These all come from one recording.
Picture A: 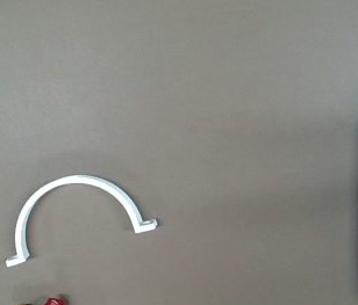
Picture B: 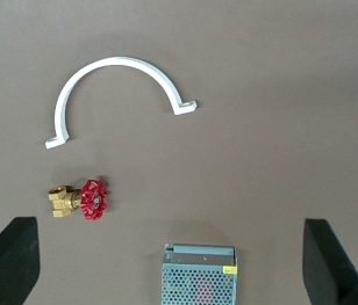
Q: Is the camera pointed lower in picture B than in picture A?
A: yes
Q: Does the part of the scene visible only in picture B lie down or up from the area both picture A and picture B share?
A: down
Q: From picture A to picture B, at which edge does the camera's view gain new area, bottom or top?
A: bottom
